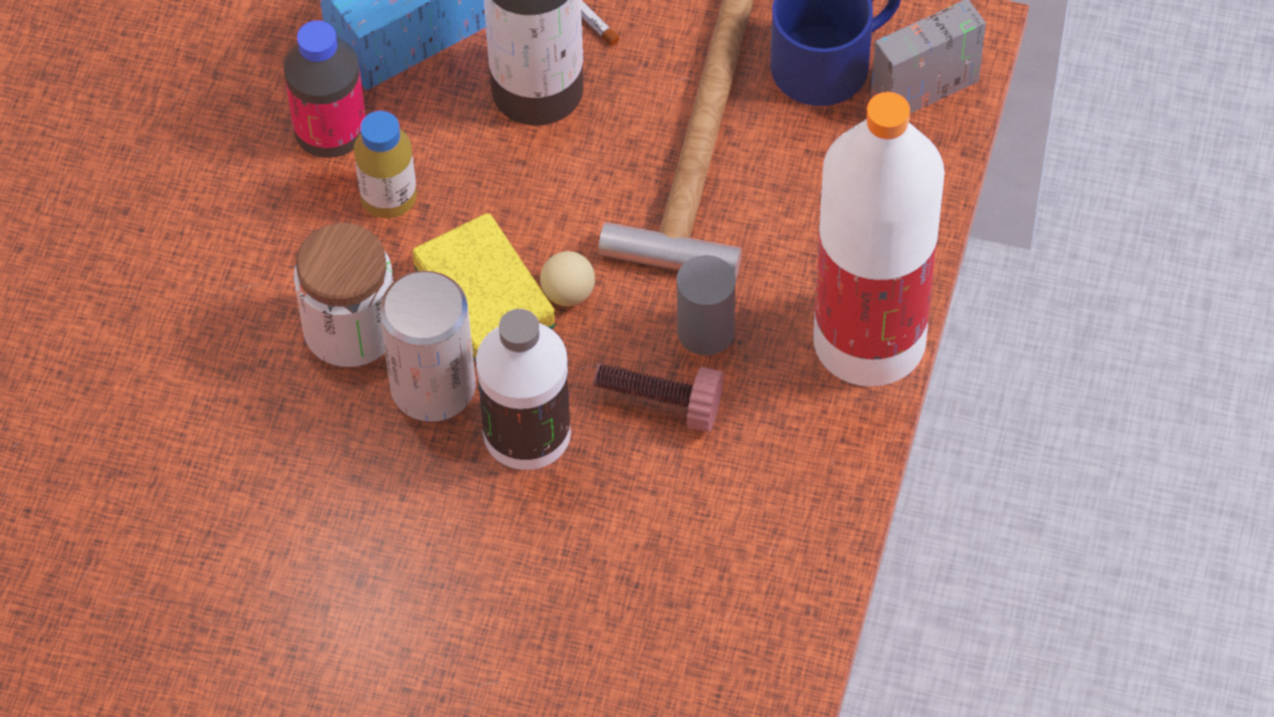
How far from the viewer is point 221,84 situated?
2.958m

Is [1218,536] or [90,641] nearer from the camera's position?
[90,641]

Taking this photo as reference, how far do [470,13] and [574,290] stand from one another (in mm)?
284

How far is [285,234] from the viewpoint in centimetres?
288.1

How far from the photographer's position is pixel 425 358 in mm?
2704

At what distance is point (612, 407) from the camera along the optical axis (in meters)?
2.795

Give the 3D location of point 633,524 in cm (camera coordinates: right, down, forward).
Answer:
(-0.3, 12.6, 274.2)

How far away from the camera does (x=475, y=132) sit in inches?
115.36

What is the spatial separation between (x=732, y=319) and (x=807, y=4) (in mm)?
308

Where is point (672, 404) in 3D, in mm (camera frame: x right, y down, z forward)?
(27, 36, 2772)

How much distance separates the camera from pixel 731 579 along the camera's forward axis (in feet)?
8.913

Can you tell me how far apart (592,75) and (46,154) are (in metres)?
0.449

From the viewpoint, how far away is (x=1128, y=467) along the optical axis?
3.604 m

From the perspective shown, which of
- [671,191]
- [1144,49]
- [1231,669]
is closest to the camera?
[671,191]

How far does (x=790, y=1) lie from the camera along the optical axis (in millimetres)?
2933

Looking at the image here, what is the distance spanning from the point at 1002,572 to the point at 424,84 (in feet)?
2.974

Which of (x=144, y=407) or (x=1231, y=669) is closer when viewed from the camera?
(x=144, y=407)
